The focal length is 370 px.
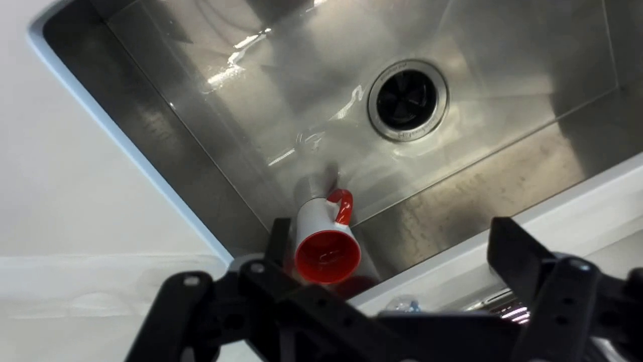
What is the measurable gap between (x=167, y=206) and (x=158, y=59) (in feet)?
0.695

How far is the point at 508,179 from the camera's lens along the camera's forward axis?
1.904ft

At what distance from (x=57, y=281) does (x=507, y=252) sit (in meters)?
0.445

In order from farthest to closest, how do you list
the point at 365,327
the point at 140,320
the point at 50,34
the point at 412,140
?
the point at 412,140, the point at 140,320, the point at 50,34, the point at 365,327

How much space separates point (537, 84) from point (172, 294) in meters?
0.585

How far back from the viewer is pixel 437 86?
1.731ft

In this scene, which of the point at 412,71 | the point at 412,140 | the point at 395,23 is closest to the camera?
the point at 395,23

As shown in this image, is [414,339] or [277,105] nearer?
[414,339]

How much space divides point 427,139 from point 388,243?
18.0cm

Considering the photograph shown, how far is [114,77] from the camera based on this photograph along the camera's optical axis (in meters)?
0.403

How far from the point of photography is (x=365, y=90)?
0.515m

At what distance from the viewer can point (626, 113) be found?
22.24 inches

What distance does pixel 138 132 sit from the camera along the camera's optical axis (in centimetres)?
38.4

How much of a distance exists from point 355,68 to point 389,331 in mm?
462

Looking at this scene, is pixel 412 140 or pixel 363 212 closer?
pixel 412 140

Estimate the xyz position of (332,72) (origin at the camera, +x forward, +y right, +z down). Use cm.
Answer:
(49.9, 1.2, -15.0)

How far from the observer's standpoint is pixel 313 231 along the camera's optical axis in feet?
1.597

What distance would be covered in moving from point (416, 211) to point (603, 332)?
486 millimetres

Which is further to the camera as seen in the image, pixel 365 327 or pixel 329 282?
pixel 329 282

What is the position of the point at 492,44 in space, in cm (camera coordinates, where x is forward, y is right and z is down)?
(50.4, 23.0, -18.9)

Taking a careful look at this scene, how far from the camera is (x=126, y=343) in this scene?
0.445 meters

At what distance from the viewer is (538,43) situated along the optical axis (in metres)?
0.509

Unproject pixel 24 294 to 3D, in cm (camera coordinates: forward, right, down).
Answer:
(40.0, -32.4, 12.1)
